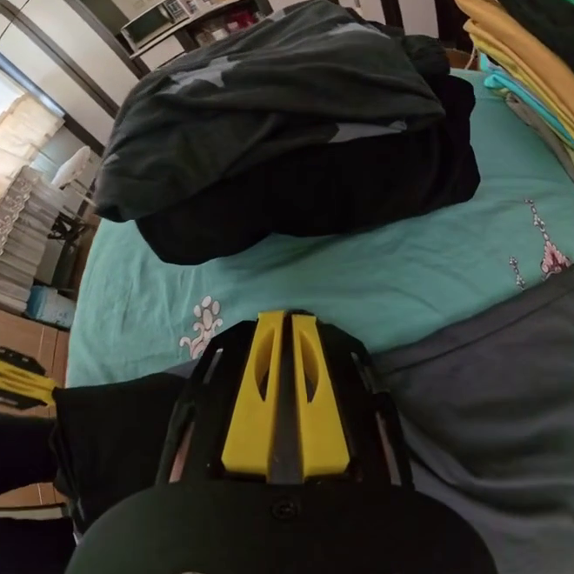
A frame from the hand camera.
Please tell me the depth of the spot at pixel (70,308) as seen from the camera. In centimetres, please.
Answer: ~129.5 cm
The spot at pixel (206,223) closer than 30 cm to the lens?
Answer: yes
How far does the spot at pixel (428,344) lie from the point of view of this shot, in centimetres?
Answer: ~18.2 cm
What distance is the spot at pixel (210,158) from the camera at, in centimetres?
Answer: ~15.9 cm
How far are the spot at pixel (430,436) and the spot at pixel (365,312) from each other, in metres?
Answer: ~0.120 m
